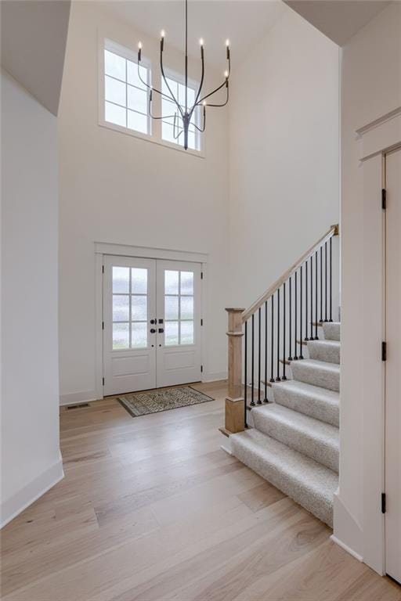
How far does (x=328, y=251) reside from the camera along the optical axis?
3.78m

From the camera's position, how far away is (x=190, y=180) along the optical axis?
16.5 ft

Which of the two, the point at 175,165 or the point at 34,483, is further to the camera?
the point at 175,165

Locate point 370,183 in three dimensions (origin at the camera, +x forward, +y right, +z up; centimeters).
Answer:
(151, 86, 59)

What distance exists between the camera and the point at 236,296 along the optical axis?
5.25 metres

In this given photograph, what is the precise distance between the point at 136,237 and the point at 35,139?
94.6 inches

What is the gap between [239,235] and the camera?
5.23 meters

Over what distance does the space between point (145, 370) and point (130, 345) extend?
0.46 m

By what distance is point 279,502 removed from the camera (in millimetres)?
2025

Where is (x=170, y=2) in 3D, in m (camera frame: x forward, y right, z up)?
(4.23, -0.43, 4.23)

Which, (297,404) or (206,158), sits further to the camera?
(206,158)

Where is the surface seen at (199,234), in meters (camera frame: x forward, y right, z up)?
(5.11, -0.02, 1.13)

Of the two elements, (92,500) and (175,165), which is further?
(175,165)

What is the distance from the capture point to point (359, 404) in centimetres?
158

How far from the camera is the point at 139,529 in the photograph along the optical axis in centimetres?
178

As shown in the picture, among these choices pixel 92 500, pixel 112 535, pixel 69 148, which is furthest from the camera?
pixel 69 148

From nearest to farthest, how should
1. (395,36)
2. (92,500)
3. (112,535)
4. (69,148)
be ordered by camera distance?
(395,36)
(112,535)
(92,500)
(69,148)

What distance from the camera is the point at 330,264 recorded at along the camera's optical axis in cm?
375

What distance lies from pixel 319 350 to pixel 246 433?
1.18 meters

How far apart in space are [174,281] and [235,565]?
12.5 feet

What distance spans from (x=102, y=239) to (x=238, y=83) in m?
3.71

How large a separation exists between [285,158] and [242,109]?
5.08 feet

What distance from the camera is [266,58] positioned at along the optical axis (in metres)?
4.67
